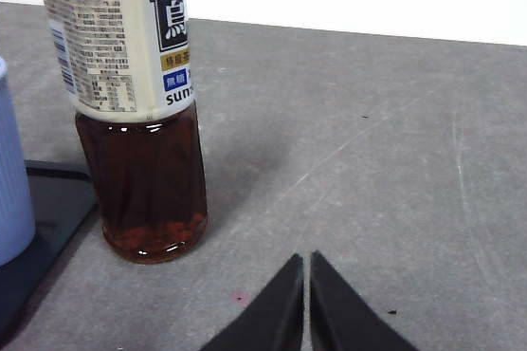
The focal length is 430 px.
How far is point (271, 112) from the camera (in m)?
0.438
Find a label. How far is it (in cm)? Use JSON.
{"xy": [117, 9], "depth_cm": 17.9}
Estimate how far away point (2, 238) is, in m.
0.238
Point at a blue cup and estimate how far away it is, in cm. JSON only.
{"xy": [13, 211], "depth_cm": 23.9}
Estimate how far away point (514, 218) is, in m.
0.328
